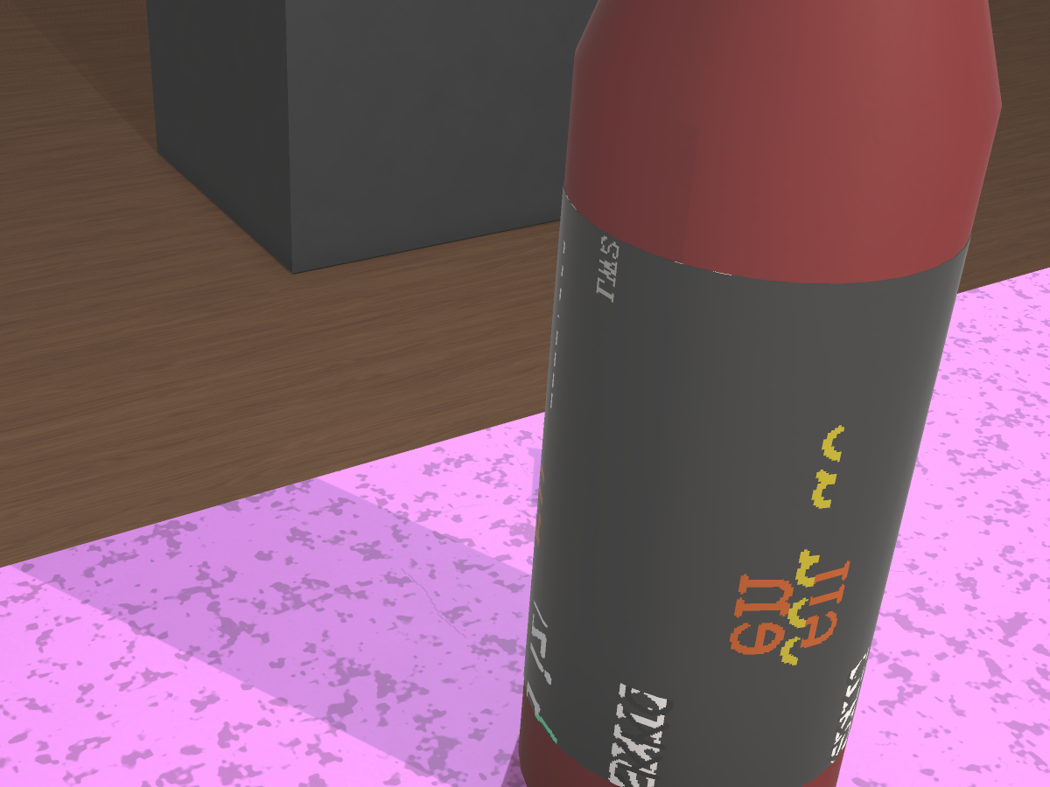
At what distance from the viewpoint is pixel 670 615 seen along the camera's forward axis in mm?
166

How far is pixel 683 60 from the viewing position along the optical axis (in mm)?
138

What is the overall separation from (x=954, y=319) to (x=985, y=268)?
206.8 cm

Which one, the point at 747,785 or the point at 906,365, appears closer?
the point at 906,365

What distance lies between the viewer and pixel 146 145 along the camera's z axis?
2553mm

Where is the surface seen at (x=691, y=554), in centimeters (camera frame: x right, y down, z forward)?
(2.0, 1.9, 16.1)

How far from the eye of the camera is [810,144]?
0.135 metres

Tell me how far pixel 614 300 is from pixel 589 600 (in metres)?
0.042

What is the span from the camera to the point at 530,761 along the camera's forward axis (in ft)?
0.649

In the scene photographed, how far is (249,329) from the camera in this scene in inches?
76.70

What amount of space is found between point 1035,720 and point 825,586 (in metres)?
0.078

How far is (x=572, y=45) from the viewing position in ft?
7.237

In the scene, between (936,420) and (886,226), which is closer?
(886,226)

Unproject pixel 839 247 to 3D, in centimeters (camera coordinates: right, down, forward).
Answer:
(3.2, -1.5, 14.1)

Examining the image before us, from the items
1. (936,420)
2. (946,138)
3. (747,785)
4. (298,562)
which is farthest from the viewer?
(936,420)

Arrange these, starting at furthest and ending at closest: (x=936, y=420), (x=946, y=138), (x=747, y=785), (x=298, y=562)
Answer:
1. (x=936, y=420)
2. (x=298, y=562)
3. (x=747, y=785)
4. (x=946, y=138)

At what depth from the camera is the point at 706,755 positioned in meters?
0.176

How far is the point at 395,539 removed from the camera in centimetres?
25.2

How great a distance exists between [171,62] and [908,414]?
2.351 metres

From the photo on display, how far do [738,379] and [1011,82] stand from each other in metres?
3.409

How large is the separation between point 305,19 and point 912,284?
6.191 feet

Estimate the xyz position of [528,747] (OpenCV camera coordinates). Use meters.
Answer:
(0.000, 0.051, 0.199)
